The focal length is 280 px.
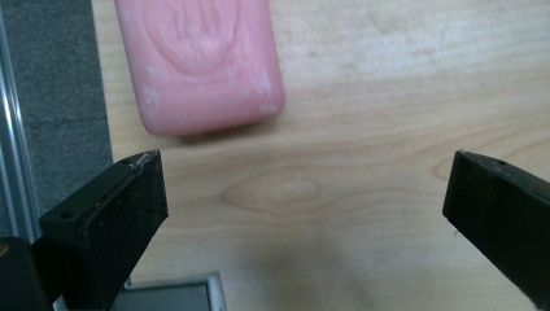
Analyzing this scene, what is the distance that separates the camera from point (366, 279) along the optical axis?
0.441 feet

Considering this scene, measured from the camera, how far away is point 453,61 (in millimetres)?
125

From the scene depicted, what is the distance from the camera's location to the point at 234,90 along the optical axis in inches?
3.74

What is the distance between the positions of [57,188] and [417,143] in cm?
94.7

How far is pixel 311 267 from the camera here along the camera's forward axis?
5.27 inches

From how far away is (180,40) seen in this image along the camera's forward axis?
92 millimetres

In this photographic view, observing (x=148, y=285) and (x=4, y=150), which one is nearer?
(x=148, y=285)

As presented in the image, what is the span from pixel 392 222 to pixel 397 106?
0.176 feet

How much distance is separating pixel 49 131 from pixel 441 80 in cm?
94.5

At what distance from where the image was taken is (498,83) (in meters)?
0.126

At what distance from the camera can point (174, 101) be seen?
3.73 inches

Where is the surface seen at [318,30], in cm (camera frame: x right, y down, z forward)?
(1.9, -5.5, 12.3)

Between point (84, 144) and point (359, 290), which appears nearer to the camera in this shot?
point (359, 290)

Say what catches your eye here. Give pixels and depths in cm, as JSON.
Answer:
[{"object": "table", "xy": [363, 130], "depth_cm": 12.7}, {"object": "pink soap bar", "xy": [206, 61], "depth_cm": 9.3}]

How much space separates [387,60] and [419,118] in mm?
30

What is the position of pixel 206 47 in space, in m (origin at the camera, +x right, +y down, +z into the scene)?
(-0.022, -0.036, 0.092)

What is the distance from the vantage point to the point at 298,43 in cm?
12.3
